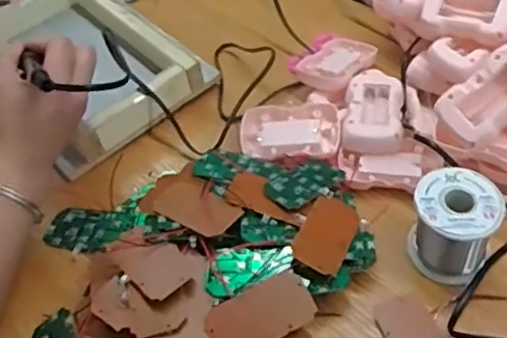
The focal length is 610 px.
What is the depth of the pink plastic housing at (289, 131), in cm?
55.7
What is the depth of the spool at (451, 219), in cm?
46.3
